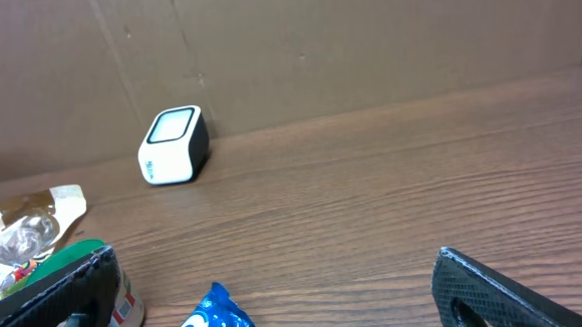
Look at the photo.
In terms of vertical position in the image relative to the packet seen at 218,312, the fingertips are further up.
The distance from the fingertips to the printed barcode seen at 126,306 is 10.0 inches.
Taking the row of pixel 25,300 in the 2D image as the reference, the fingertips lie above it.
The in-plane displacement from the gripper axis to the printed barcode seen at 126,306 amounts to 5.1 inches to the left and 7.0 inches down.
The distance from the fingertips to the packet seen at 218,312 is 7.5 inches.
